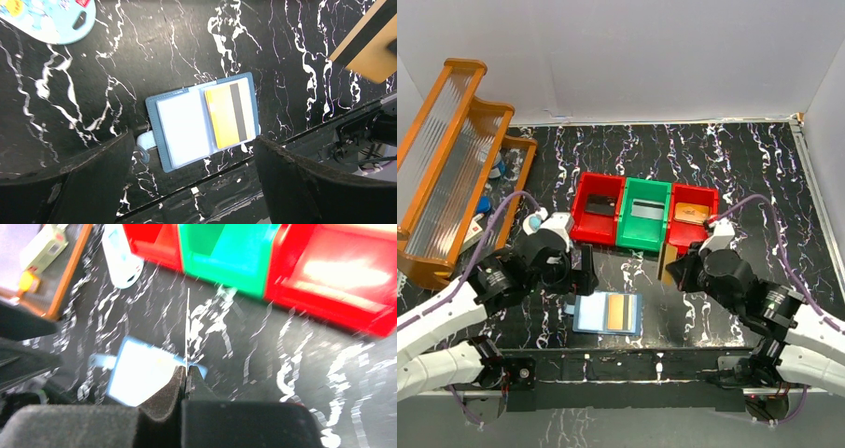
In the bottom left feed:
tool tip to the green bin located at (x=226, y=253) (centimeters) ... 22.1
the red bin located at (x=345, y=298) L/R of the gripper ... right
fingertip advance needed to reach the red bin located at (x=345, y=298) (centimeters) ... 7.3
